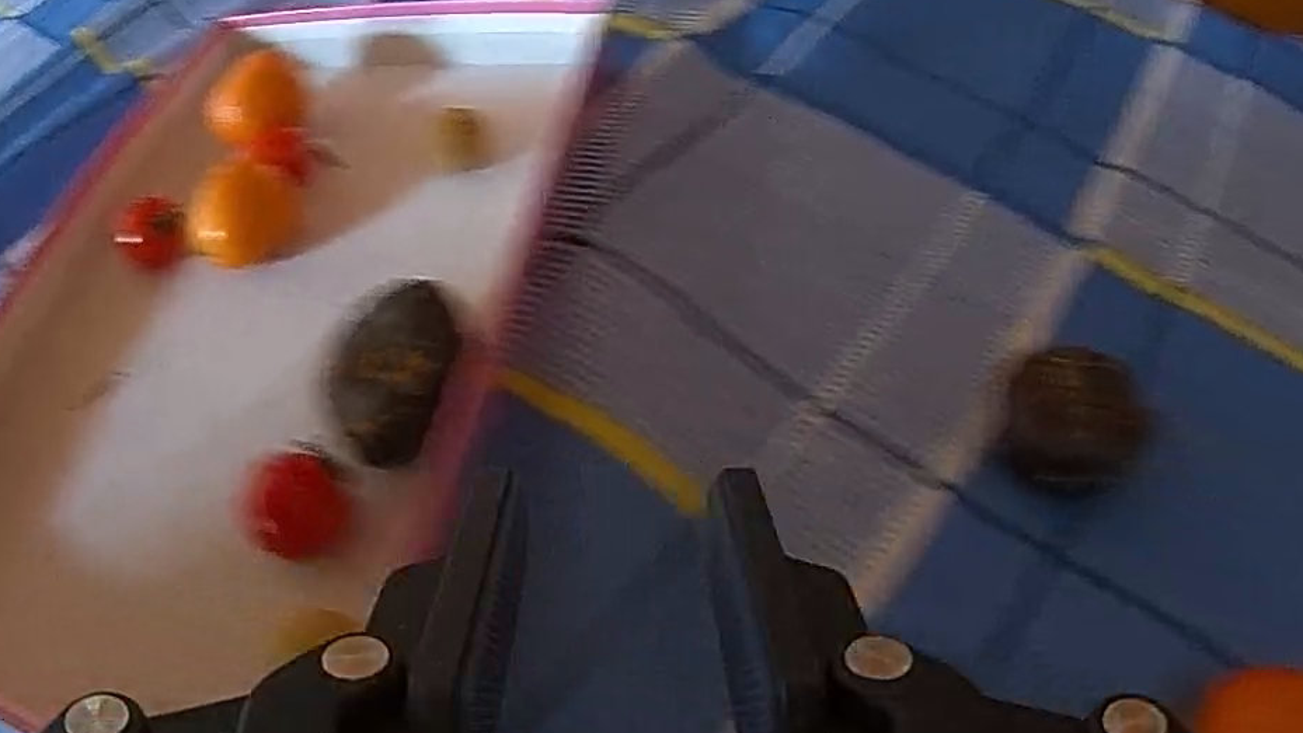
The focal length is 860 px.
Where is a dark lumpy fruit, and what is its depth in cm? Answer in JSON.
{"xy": [394, 358], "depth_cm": 21.6}
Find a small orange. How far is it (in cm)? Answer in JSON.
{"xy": [247, 212], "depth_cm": 27.0}
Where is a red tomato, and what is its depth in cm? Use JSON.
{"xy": [293, 502], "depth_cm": 19.8}
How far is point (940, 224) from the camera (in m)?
0.27
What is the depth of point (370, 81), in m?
0.36
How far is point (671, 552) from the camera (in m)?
0.20
